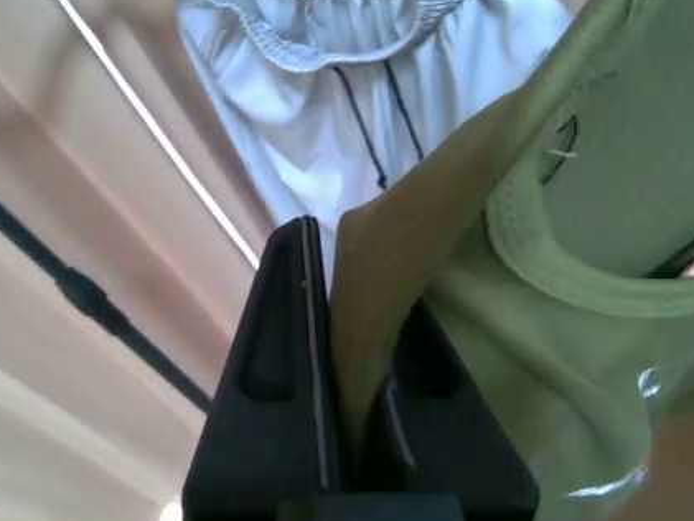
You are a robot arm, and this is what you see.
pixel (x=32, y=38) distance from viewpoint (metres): 0.49
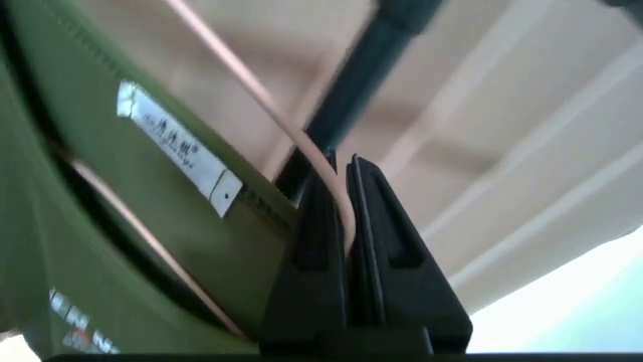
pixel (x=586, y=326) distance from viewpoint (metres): 0.70
